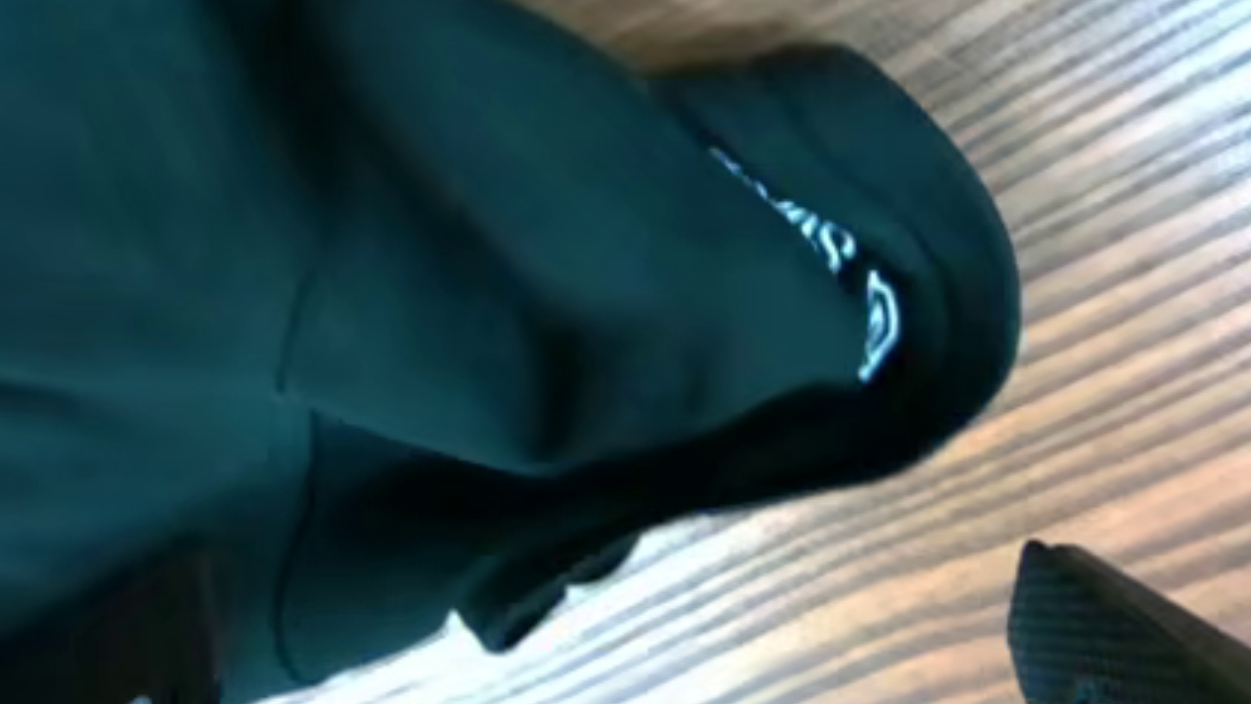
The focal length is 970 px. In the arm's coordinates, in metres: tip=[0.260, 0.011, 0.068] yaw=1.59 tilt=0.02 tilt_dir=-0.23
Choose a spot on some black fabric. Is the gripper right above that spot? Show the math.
Black fabric: at (221, 251)
Where the gripper would land: (643, 255)
Error right in the picture: about -0.070 m
Error up in the picture: about 0.000 m
Picture right, in the arm's axes = (cos(yaw), sin(yaw)) = (cos(1.59), sin(1.59)) = (-0.019, 1.000)
Picture up, in the arm's axes = (-sin(yaw), cos(yaw)) = (-1.000, -0.019)
Move = error right * picture right + error up * picture up = -0.070 * (-0.019, 1.000) + 0.000 * (-1.000, -0.019) = (0.001, -0.070) m
New position = tip + move = (0.260, 0.011) + (0.001, -0.070) = (0.261, -0.059) m
Distance to move = sqrt(0.001^2 + (-0.070)^2) = 0.070 m
Lined up (within 0.02 m)? 0.070 >= 0.02, so no
